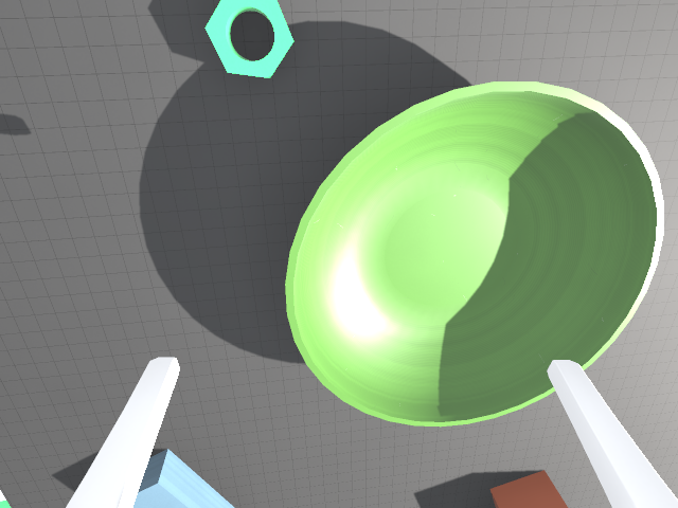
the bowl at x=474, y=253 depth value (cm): 19.9
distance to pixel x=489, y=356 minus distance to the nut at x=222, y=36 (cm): 7.4
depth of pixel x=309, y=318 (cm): 17.6
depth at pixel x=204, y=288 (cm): 19.5
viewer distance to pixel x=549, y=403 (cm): 25.8
